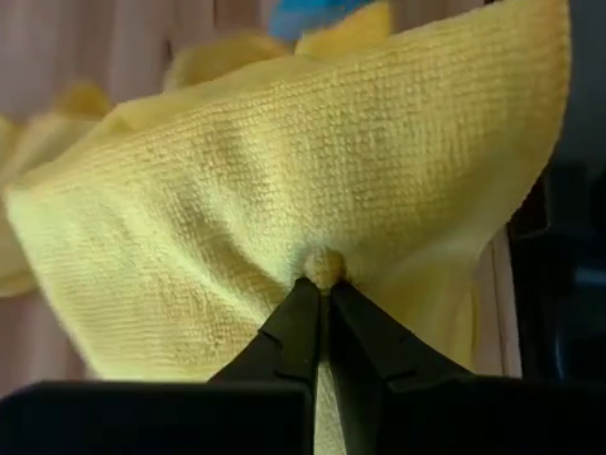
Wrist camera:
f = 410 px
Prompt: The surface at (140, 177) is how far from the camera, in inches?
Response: 4.5 in, roughly.

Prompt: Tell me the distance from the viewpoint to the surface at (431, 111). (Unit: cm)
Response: It's about 9.7 cm away.

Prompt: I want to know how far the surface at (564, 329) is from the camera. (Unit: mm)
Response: Looks like 274 mm.

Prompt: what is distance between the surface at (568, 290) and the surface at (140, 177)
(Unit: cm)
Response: It's about 28.1 cm.

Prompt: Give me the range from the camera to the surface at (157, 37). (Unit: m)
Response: I'd estimate 0.354 m.

